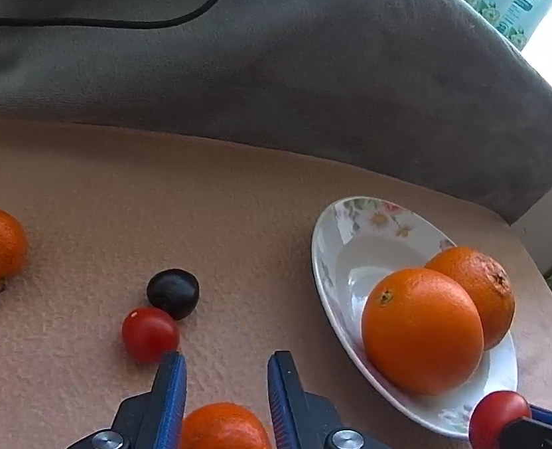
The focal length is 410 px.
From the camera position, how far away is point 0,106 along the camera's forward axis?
0.649 feet

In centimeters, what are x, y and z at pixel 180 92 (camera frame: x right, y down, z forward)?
(-5.6, -8.0, 23.4)

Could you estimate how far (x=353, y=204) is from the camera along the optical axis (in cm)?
28.3

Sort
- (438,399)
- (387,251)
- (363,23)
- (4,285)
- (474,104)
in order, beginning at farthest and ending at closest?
(474,104), (387,251), (363,23), (438,399), (4,285)

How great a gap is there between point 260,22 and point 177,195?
117mm

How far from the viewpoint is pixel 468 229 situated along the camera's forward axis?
41.3 centimetres

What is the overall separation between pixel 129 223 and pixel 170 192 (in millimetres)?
40

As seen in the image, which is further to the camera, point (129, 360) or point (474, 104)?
point (474, 104)

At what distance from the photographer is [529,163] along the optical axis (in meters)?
0.424

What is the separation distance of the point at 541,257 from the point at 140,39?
79.5 centimetres

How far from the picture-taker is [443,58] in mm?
283

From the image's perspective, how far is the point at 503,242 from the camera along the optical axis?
453 mm

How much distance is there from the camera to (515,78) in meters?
0.321

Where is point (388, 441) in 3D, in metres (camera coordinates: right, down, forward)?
(0.063, 0.113, 0.190)

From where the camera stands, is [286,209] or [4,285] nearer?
[4,285]

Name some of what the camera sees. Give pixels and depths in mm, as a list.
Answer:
- dark plum (172, 294): 179 mm
- small red tomato (150, 335): 158 mm
- grey cushion (101, 7): 189 mm

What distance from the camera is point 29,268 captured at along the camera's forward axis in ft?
0.550

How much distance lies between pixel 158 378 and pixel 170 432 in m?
0.021
